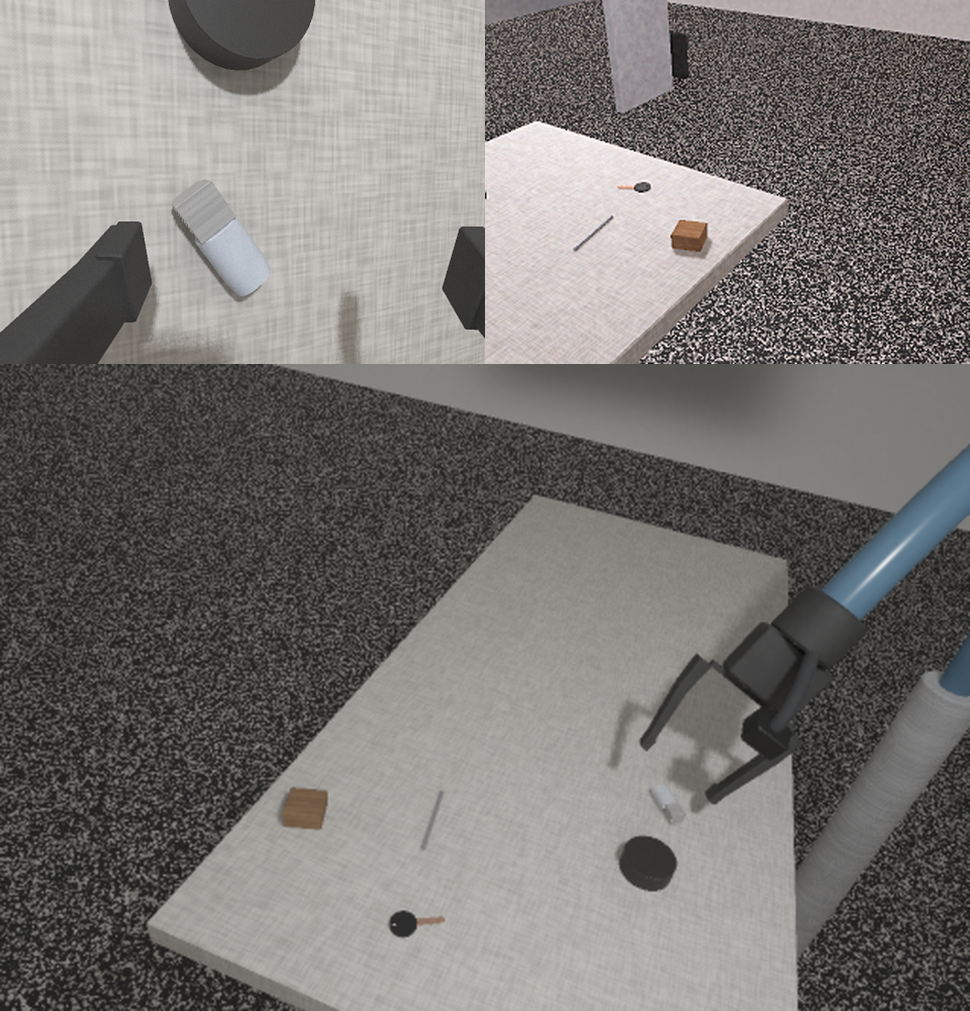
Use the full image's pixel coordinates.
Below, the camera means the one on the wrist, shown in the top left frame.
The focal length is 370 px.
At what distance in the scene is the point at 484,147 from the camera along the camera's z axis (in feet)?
0.699

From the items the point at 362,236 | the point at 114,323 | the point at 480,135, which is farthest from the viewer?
the point at 480,135

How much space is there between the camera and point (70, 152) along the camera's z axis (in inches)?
5.29

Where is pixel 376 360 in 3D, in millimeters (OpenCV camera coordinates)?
(71, 95, 193)

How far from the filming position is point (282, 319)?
6.72 inches

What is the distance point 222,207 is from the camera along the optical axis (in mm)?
140

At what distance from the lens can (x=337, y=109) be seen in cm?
17.4

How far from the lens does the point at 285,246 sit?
16.9cm

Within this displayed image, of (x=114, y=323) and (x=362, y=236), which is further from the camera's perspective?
(x=362, y=236)

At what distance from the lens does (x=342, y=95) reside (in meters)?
0.174

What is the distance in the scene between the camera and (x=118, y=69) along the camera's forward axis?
0.138 meters

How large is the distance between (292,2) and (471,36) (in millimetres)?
128

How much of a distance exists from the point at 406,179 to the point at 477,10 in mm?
107

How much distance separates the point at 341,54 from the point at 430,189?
0.293ft

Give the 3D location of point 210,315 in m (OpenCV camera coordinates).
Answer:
(-0.013, 0.057, 0.158)

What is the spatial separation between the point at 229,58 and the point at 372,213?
0.105 meters

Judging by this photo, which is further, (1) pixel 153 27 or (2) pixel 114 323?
(1) pixel 153 27
